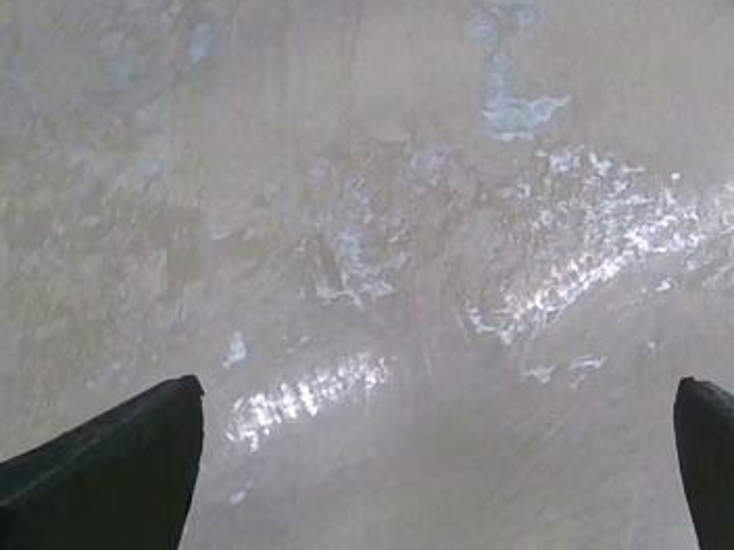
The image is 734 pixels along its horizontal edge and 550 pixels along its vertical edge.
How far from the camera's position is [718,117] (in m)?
0.285

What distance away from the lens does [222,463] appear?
0.298 meters

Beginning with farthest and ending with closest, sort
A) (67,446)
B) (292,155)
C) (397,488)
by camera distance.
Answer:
(292,155) → (397,488) → (67,446)

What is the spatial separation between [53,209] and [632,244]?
0.706ft

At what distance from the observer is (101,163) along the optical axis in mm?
320

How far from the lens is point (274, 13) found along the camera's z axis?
1.040 ft

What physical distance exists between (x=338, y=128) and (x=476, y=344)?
0.096 metres

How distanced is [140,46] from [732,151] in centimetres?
22.7

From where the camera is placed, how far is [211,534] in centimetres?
29.5

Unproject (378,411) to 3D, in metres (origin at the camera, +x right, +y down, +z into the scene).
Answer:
(0.005, 0.048, 0.292)

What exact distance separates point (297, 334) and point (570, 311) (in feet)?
0.323

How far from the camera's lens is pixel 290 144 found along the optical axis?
1.015 feet

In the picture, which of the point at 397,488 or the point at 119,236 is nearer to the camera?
the point at 397,488

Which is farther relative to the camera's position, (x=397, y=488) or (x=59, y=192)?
(x=59, y=192)

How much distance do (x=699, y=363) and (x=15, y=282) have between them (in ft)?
0.824

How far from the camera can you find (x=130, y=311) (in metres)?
0.311

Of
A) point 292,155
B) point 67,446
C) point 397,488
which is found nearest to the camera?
point 67,446

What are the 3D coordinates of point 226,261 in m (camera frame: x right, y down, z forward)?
(-0.051, -0.005, 0.307)

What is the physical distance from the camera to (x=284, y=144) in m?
0.310

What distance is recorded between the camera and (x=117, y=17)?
327 millimetres

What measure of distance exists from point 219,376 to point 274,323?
0.088 feet

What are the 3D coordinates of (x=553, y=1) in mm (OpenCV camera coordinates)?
(71, -104, 301)
